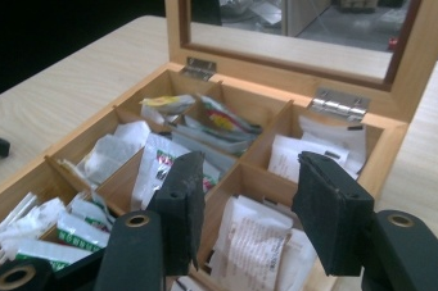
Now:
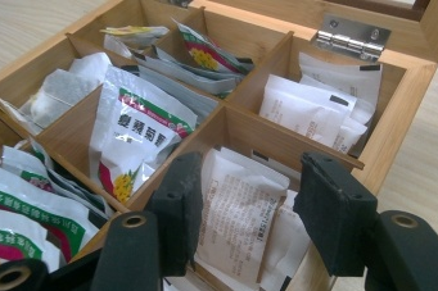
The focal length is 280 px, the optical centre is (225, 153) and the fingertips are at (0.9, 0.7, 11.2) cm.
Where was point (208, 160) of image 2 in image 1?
[228, 206]
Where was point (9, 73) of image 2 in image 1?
[71, 140]
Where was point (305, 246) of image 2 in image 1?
[308, 275]
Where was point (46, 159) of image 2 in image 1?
[105, 207]
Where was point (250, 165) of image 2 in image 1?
[262, 209]
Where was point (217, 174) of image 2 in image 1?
[236, 218]
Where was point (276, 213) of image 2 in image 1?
[284, 248]
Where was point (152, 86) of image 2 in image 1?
[182, 148]
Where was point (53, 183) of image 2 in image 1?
[111, 226]
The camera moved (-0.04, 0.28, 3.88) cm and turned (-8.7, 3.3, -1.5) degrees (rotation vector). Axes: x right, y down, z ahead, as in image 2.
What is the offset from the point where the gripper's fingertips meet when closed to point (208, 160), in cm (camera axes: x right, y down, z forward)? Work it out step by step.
In image 1: (228, 206)
Lens distortion: small
With the camera's turn undone = (228, 206) rotated by (8.7, -3.3, 1.5) degrees = (211, 163)
Parallax in x = 211 - 208 = 3 px, too small to triangulate
Depth ≈ 14.4 cm
Right of the camera = (x - centre x) × depth / focal length = (208 - 225) × 14.4 / 280 = -0.9 cm
Down from the camera = (y - centre y) × depth / focal length = (160 - 153) × 14.4 / 280 = 0.4 cm
From the fingertips = (right, down, depth) - fingertips = (-0.9, 0.4, 14.4) - (0.9, 0.7, 11.2) = (-1.8, -0.3, 3.2) cm
If I closed now, would that point be between the fingertips? no
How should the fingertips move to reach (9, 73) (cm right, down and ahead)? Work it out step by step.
In image 1: (71, 140)
Lens distortion: small
With the camera's turn undone = (71, 140) rotated by (8.7, -3.3, 1.5) degrees = (47, 91)
Parallax in x = 47 - 9 = 38 px
Pixels from centre = 47 - 225 = -178 px
Depth = (focal length × move right - pixels from centre × move ahead) / parallax = (280 × (-0.04) - (-178) × 3.88) / 38 = (-11.2 - (-690.64)) / 38 = 679.44 / 38 = 17.9 cm
Right of the camera ≈ -14.0 cm
Down from the camera ≈ -5.2 cm
From the fingertips = (right, down, depth) - fingertips = (-14.0, -5.2, 17.9) - (0.9, 0.7, 11.2) = (-14.9, -5.9, 6.7) cm
If I closed now, would that point be between the fingertips? no
